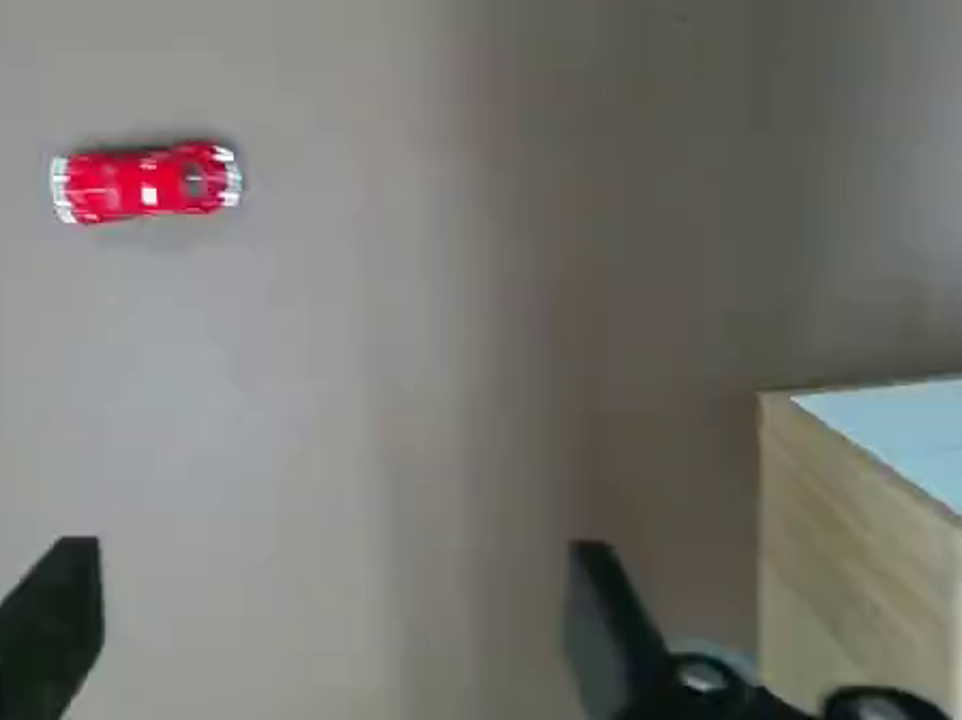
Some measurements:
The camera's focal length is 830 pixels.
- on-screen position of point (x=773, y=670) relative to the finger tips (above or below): below
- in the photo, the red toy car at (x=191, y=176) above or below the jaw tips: above
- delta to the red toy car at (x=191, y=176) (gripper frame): left 5 inches, up 3 inches, forward 15 inches
